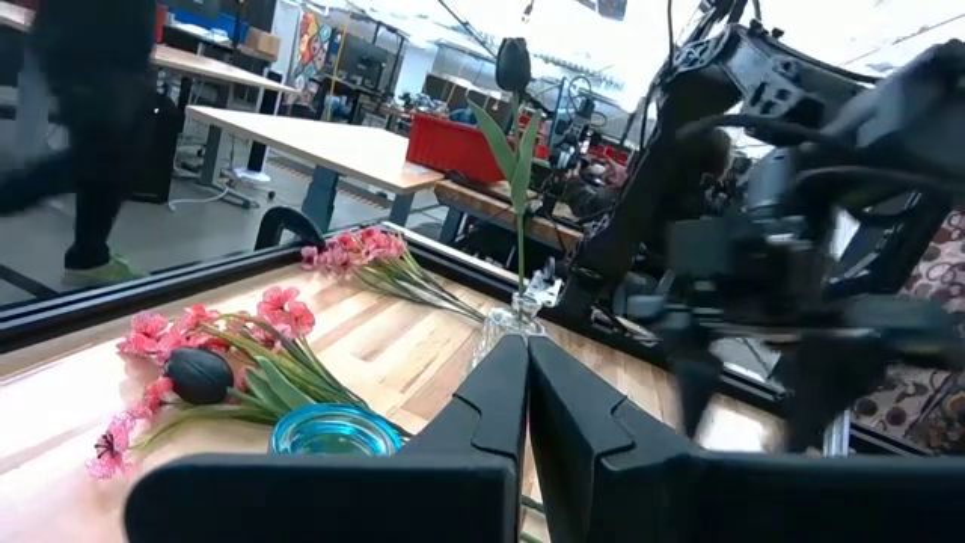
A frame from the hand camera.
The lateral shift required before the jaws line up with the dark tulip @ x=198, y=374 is 21.2 cm left.
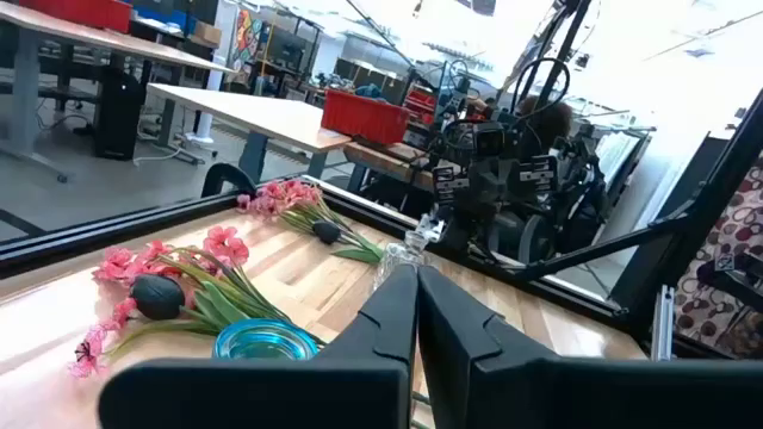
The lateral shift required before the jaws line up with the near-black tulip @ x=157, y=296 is 21.1 cm left.
